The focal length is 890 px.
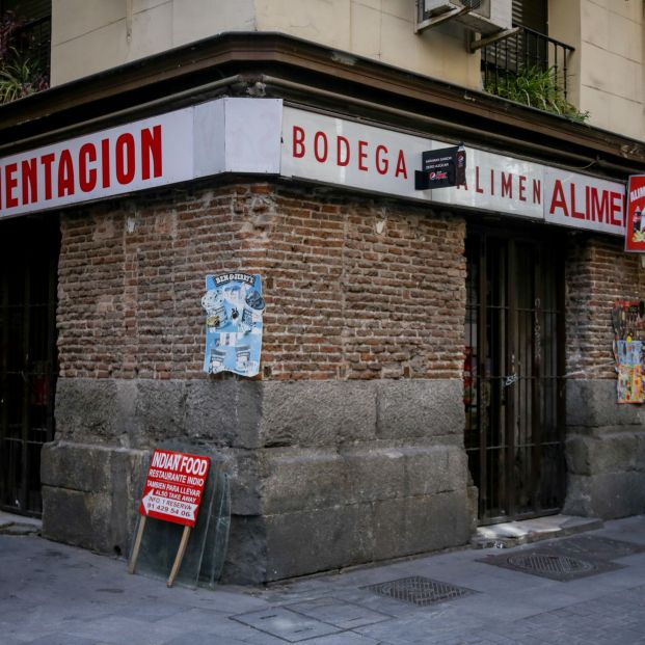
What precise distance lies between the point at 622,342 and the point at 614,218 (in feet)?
4.96

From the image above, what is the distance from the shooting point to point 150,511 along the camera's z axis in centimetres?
748

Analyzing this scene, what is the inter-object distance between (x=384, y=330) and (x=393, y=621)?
275 cm

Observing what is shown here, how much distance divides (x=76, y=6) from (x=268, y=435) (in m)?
4.86

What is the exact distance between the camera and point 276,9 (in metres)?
7.34

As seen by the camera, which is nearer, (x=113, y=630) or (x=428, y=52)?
(x=113, y=630)

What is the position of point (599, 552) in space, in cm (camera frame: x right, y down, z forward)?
(272, 225, 876)

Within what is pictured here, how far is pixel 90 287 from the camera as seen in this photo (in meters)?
8.60

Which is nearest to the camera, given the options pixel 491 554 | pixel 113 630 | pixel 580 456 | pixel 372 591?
pixel 113 630

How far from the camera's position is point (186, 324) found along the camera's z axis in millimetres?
7668

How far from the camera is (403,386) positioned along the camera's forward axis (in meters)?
8.23

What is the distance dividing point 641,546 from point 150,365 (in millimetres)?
5221

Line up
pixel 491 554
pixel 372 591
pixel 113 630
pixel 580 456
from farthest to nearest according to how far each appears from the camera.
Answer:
pixel 580 456 > pixel 491 554 > pixel 372 591 > pixel 113 630

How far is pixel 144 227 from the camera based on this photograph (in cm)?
811

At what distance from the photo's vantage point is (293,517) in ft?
23.6

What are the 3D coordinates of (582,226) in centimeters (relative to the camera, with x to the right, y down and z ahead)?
(287, -106, 988)

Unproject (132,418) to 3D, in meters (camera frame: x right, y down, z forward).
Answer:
(-1.73, 0.87, 8.12)

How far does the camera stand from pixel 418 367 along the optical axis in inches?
331

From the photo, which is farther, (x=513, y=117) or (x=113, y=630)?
(x=513, y=117)

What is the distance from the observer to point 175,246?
7.82m

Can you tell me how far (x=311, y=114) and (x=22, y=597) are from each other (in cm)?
442

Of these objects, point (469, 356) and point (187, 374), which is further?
point (469, 356)

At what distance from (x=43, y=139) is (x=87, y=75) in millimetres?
824
